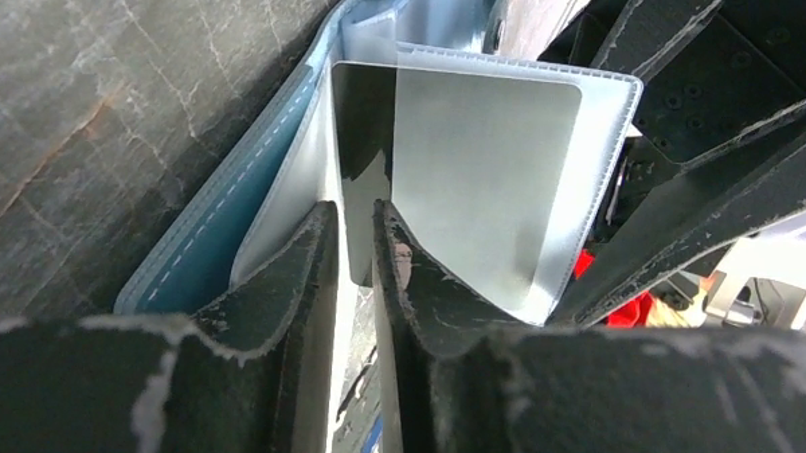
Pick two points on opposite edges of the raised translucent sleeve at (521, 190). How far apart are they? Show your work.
Real span: about 4.9 cm
Endpoints: (390, 170), (599, 202)
Span in pixels = sqrt((599 - 390)^2 + (202 - 170)^2) = 211 px
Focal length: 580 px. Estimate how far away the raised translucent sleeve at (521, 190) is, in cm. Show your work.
Distance = focal length * real span / span in pixels = 580 * 4.9 / 211 = 13.5 cm
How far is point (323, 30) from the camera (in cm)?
12.6
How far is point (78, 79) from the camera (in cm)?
7.5
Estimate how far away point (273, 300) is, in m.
0.084
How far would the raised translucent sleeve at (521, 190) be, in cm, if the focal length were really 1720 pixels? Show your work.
Distance = focal length * real span / span in pixels = 1720 * 4.9 / 211 = 39.9 cm
